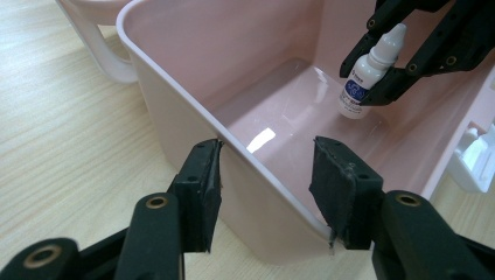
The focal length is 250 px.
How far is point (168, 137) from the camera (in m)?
0.173
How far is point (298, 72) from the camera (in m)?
0.293
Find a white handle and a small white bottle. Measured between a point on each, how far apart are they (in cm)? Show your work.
White handle: at (116, 67), depth ≈ 21.6 cm
Small white bottle: at (371, 65), depth ≈ 19.4 cm
Gap across the image ≈ 20.9 cm
Depth gap = 21.6 − 19.4 = 2.2 cm
Straight-line distance = √(gap across the image² + depth gap²) = √(20.9² + 2.2²) = 21.0 cm
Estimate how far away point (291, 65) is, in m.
0.297
